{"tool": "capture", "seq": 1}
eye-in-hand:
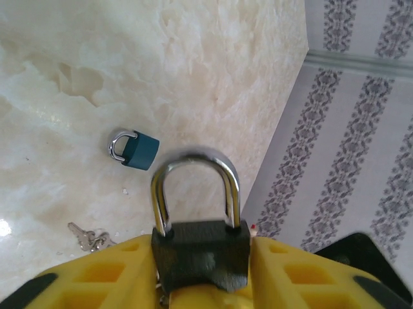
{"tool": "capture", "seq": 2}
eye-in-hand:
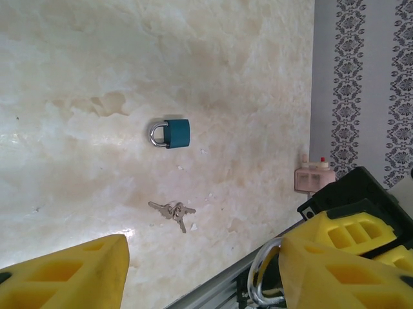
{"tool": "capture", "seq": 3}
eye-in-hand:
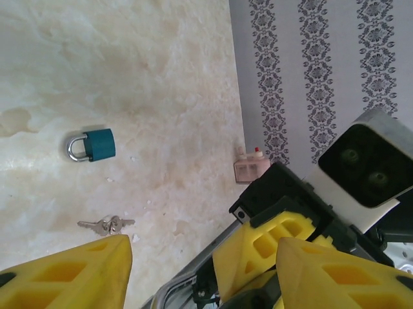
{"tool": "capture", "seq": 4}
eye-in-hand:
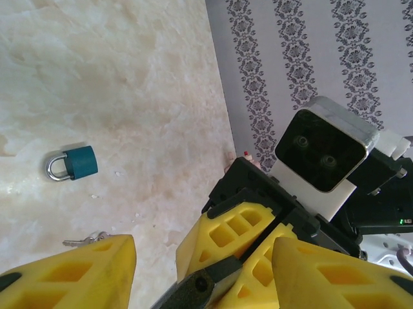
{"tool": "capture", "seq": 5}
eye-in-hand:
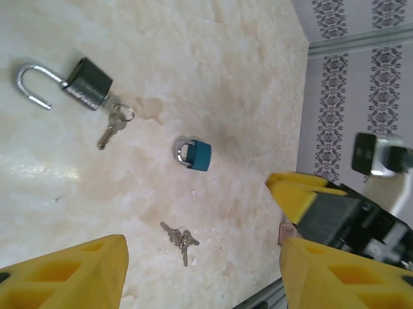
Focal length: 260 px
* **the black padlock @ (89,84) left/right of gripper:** Left.
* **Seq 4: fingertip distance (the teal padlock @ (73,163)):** 26.3 cm.
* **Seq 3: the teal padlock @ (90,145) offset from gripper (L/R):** Left 13.6 cm.
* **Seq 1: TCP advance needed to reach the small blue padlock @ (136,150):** 16.3 cm.
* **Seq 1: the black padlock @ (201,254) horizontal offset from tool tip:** Left 0.1 cm.
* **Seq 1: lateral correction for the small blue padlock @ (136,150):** Left.
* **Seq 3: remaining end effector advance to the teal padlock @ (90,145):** 20.7 cm.
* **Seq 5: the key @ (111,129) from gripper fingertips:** 17.1 cm.
